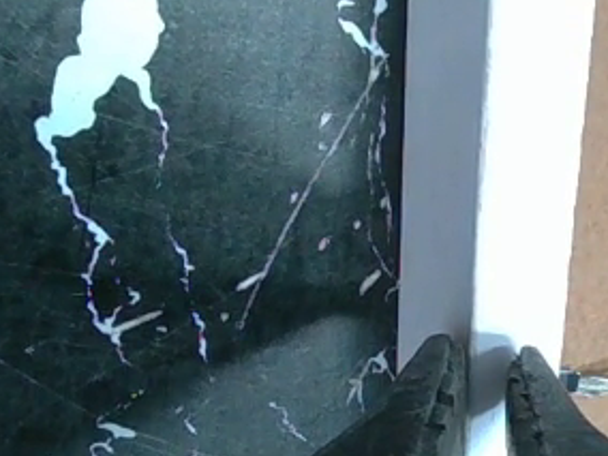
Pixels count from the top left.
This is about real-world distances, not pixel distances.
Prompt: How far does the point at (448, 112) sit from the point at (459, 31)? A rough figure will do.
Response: roughly 12 millimetres

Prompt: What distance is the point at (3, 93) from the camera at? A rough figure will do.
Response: Roughly 131 millimetres from the viewpoint.

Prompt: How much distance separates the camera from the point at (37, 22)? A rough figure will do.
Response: Depth: 130 millimetres.

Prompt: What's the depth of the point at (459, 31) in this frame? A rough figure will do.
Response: Depth: 133 millimetres.

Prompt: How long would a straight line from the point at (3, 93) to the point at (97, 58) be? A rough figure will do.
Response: They're about 13 millimetres apart.

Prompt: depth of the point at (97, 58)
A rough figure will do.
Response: Roughly 133 millimetres from the viewpoint.

